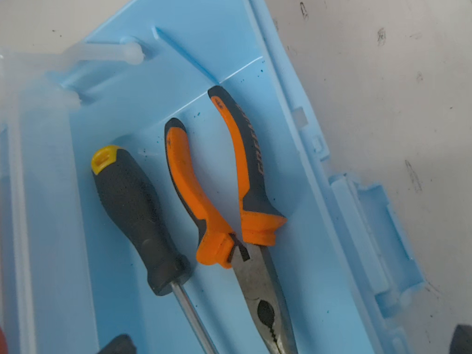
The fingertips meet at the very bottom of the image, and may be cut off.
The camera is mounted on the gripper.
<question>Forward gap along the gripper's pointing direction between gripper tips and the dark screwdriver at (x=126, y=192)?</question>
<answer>about 10.4 centimetres</answer>
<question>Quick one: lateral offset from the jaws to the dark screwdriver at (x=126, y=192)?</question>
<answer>8.7 centimetres to the left</answer>
